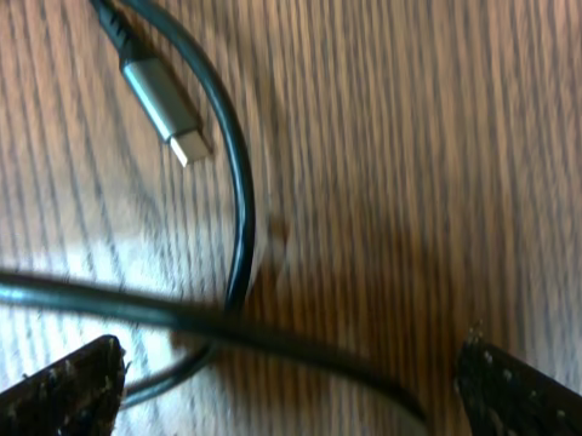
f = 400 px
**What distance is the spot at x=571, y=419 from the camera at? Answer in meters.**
0.059 m

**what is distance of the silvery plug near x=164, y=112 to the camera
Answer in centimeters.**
10.0 cm

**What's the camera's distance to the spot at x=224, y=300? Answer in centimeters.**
10.7 cm

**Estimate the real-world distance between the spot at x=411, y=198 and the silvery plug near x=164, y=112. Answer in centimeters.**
6.6 cm

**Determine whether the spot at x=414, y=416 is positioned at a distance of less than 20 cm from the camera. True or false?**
true

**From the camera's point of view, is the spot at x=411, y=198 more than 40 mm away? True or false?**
true

